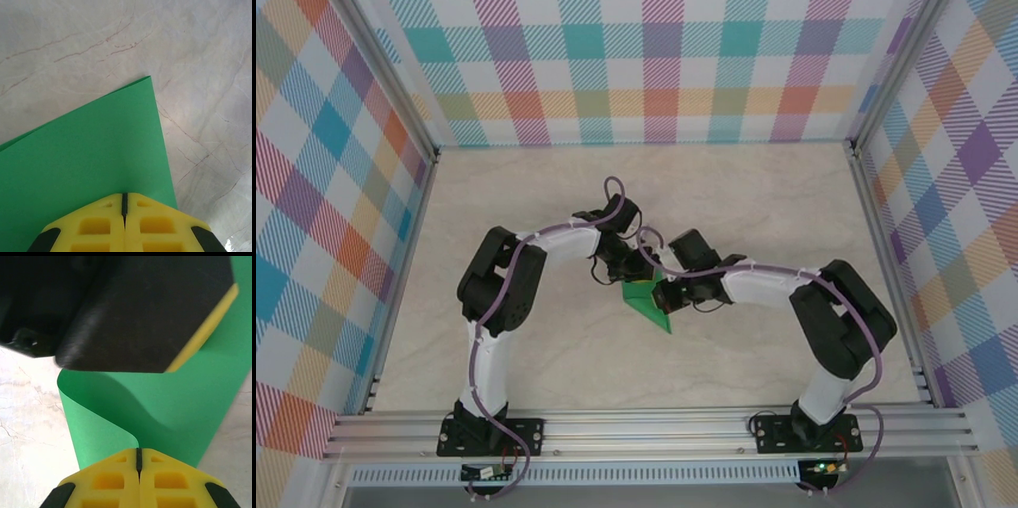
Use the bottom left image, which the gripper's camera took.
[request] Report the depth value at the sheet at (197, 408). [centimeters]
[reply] ~10.2 centimeters.
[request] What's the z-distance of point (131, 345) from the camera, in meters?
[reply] ~0.060 meters.
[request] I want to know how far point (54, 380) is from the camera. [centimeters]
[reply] ~14.7 centimeters.
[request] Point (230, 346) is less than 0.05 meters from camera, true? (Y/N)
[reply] N.
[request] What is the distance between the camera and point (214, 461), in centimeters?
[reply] ~9.9 centimeters.
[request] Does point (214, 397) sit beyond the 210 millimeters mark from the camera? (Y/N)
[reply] N.
